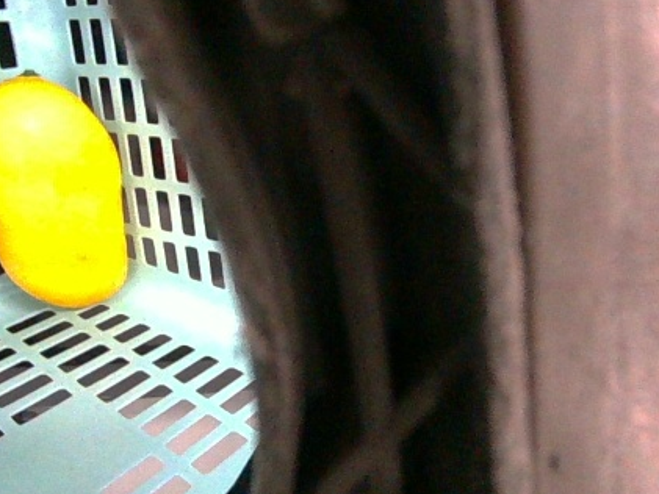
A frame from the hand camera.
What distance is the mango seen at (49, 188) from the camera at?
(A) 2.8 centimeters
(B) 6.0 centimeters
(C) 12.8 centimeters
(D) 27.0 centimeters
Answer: (D)
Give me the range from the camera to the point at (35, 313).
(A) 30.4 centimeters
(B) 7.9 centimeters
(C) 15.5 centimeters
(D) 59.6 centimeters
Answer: (A)
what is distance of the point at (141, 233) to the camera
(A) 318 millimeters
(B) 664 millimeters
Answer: (A)
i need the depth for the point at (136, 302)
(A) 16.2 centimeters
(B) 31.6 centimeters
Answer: (B)
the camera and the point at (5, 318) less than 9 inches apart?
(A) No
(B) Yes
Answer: (A)
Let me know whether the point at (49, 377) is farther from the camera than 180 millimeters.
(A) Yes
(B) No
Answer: (A)
